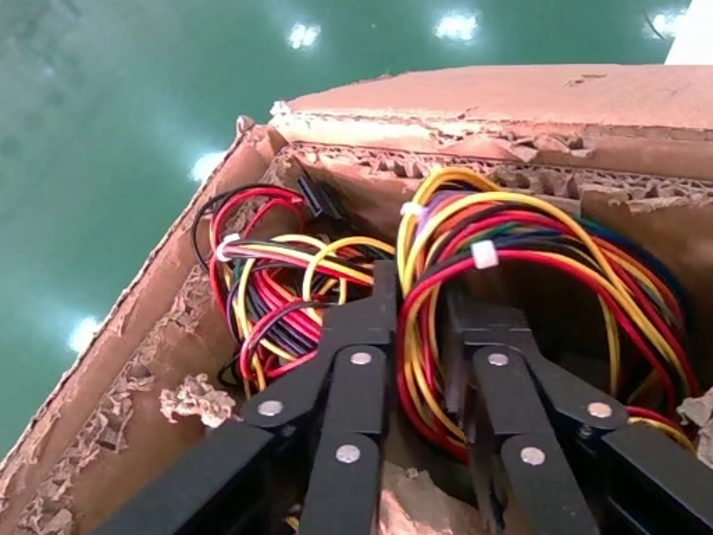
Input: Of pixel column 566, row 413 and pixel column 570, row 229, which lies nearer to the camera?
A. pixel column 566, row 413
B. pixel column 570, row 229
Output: A. pixel column 566, row 413
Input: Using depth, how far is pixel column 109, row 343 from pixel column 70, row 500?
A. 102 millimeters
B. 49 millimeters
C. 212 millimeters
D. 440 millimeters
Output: B. 49 millimeters
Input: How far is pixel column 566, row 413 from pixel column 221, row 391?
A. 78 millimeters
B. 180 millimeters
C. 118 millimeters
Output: C. 118 millimeters
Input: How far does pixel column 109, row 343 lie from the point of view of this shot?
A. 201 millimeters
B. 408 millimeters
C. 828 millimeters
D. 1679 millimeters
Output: A. 201 millimeters
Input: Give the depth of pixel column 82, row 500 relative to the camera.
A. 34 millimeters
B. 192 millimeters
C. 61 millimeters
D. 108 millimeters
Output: B. 192 millimeters
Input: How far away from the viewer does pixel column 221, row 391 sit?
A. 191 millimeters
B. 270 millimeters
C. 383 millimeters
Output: A. 191 millimeters
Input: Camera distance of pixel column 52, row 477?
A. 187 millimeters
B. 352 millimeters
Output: A. 187 millimeters
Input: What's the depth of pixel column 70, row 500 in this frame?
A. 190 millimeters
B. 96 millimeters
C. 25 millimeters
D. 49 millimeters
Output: A. 190 millimeters
